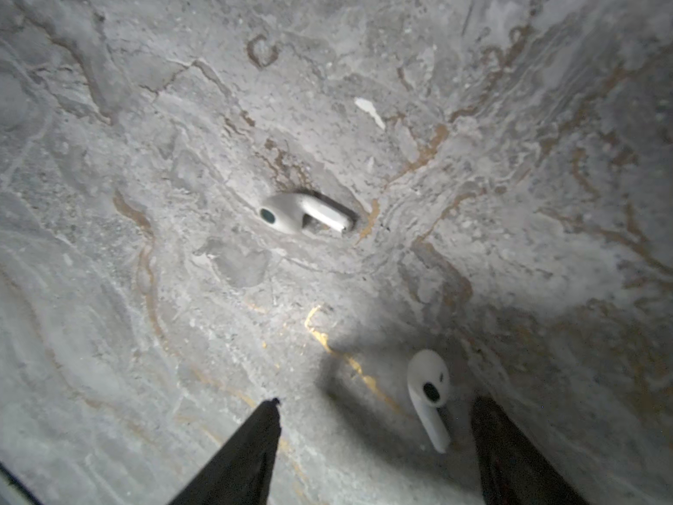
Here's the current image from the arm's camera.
(1) Compute the distance along the gripper's forward axis from the finger tips to the white earbud at (427, 394). Give it in centimetres.
Solution: 0.8cm
(2) aim check on the white earbud at (427, 394), tolerance 0.8cm
Reply YES or NO.
Solution: NO
